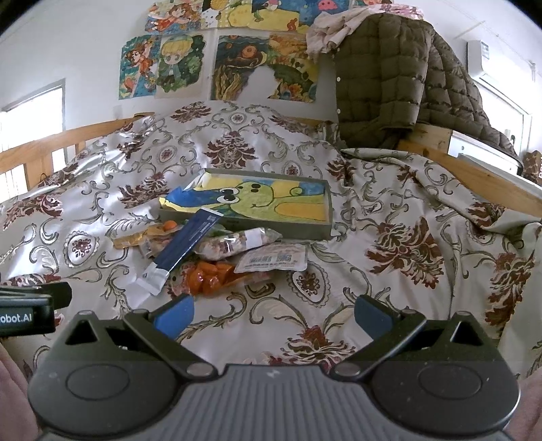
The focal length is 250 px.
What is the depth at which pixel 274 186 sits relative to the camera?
26.13 inches

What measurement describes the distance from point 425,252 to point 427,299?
0.322 feet

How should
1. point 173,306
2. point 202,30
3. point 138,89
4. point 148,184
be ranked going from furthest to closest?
point 138,89
point 202,30
point 148,184
point 173,306

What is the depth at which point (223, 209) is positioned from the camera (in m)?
0.56

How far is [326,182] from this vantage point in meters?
0.65

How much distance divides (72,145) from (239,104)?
0.67 m

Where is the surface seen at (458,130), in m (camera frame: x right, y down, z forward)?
(0.605, -0.344, 0.606)

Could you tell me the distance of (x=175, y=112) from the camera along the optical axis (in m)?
0.87

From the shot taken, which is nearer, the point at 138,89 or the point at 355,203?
the point at 355,203

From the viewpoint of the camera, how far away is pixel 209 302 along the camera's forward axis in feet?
1.04

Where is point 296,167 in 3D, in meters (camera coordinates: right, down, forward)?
(0.067, -0.205, 0.738)

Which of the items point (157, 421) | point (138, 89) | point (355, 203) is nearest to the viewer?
point (157, 421)

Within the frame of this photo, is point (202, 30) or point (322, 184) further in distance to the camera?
point (202, 30)

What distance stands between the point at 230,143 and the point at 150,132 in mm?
331

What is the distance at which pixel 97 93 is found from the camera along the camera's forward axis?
101.9 cm

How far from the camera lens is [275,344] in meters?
0.26

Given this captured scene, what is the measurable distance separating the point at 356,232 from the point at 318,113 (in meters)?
0.94

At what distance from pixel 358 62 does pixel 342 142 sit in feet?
1.13

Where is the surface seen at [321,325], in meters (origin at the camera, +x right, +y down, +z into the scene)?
(0.057, 0.109, 0.289)

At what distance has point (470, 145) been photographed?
512mm

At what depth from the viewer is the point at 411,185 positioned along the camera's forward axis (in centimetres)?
51.5

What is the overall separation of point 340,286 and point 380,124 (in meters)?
0.64

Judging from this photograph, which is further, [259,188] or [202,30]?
[202,30]
